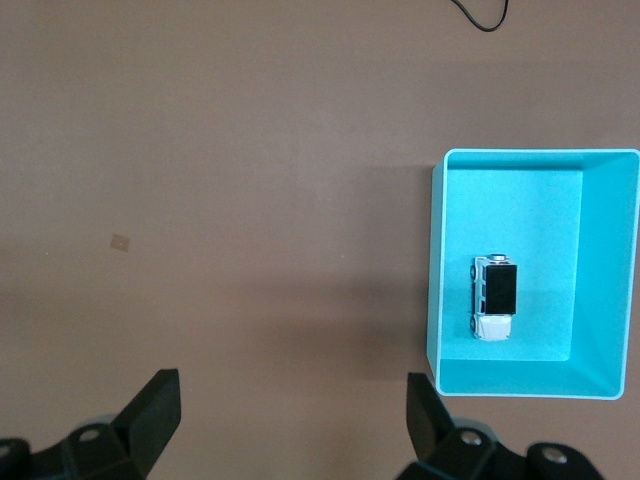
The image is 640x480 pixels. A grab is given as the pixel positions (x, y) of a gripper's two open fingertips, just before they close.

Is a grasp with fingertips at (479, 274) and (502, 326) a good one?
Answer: No

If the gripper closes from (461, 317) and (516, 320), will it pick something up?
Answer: Yes

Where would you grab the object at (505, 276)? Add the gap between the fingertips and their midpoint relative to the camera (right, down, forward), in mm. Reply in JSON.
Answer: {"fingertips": [[464, 303], [517, 276]], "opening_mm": 87, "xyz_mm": [250, 72, 571]}

